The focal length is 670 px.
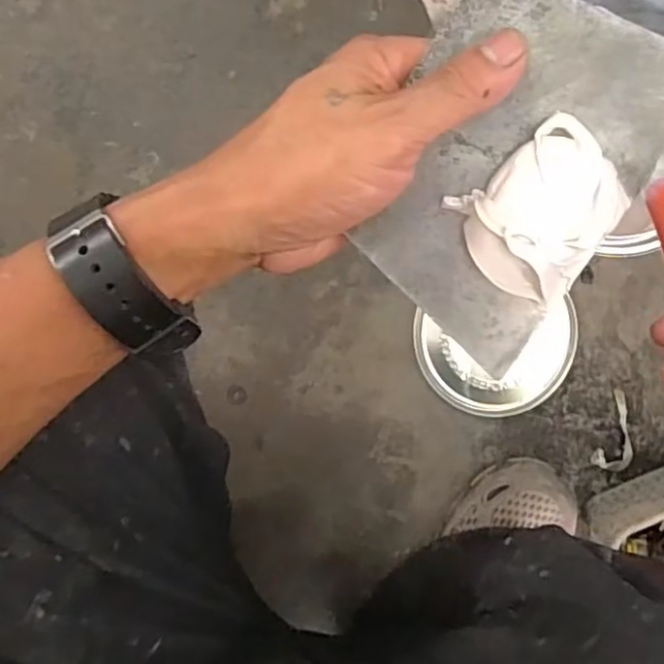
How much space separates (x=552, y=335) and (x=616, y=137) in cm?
41.3

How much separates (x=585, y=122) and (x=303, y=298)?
0.416 metres

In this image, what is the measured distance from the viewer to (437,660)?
344 millimetres

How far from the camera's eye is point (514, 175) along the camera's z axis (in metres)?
0.234

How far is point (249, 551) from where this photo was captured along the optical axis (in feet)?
2.141

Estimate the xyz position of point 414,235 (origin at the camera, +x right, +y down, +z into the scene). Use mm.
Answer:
(33, -39, 255)

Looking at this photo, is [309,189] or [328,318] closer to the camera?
[309,189]

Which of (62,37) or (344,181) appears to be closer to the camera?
(344,181)

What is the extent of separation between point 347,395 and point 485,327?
1.270 feet

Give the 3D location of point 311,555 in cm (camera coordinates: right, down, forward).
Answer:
(-1.5, 20.1, 65.5)

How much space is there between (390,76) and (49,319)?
0.463 ft

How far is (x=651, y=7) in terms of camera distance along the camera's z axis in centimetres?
27.5

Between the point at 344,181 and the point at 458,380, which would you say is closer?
the point at 344,181

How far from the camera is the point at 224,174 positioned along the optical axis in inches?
8.73

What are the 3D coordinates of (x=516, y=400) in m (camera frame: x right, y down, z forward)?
(0.177, 0.062, 0.634)

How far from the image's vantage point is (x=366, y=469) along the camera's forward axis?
2.132 feet

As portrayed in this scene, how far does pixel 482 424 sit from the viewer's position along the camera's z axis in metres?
0.638

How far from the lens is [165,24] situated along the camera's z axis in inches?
23.42

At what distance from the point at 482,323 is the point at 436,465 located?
410 mm

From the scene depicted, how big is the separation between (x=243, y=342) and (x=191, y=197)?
16.51 inches

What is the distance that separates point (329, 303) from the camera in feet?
2.058
